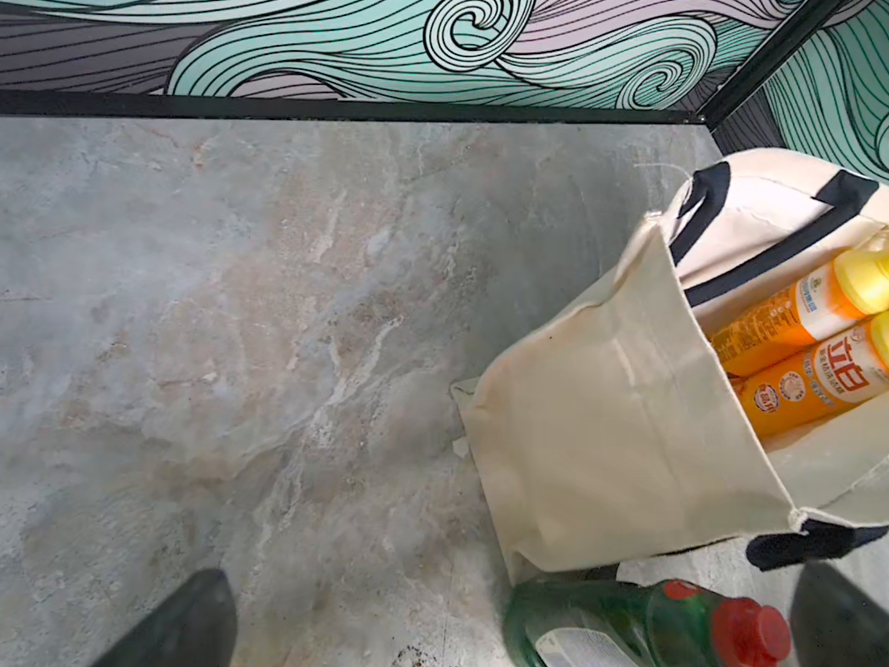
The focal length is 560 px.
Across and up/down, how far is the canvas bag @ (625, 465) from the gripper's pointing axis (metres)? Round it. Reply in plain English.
Aligning the claw with the canvas bag @ (625, 465) in the end effector's frame takes 0.06 meters right and 0.14 meters down.
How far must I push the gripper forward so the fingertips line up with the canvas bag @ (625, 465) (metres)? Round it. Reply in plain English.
In the pointing direction, the distance still to close between the jaws and the canvas bag is 0.17 meters.
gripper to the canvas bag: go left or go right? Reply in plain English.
Relative to my fingers, the canvas bag is on my right.
